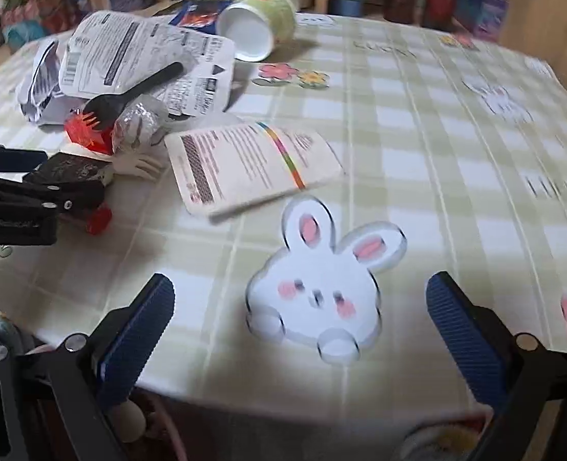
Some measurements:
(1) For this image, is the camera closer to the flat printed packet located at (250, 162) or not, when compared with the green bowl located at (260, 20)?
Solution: Yes
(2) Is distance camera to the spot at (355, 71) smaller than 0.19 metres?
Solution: No
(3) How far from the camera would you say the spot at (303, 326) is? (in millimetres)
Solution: 154 millimetres
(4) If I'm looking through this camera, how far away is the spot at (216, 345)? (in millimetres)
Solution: 148 millimetres
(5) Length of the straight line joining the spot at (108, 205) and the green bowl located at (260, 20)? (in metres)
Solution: 0.235 metres
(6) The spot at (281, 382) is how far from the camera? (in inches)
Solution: 5.4 inches
